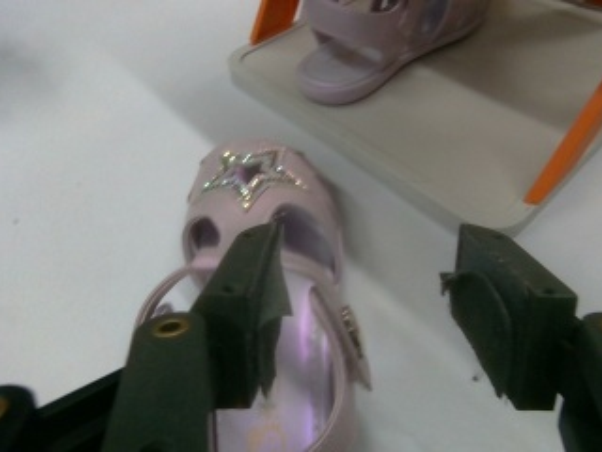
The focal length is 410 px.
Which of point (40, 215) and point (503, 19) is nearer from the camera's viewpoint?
point (40, 215)

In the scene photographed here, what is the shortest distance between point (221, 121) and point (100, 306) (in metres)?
0.141

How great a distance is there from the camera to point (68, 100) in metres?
0.316

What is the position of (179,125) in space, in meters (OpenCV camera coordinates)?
(-0.082, -0.069, 0.284)

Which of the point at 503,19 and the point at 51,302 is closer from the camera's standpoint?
the point at 51,302

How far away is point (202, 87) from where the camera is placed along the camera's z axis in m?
0.309

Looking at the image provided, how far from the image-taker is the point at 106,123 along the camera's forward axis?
294mm

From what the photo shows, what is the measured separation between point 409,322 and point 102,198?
0.189 meters

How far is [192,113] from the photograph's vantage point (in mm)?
290

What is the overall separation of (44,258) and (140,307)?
6.8 cm

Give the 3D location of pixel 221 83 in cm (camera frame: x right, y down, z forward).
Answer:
(-5.9, -10.6, 31.0)

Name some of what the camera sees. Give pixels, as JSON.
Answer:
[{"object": "pink sandal", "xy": [311, 334]}]

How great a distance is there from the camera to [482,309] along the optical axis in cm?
8.3

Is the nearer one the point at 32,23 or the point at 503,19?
the point at 503,19

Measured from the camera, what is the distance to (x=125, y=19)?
0.391m

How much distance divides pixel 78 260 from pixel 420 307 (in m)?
0.177

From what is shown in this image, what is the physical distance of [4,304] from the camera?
21.2 cm

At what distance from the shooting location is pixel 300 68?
0.269 metres
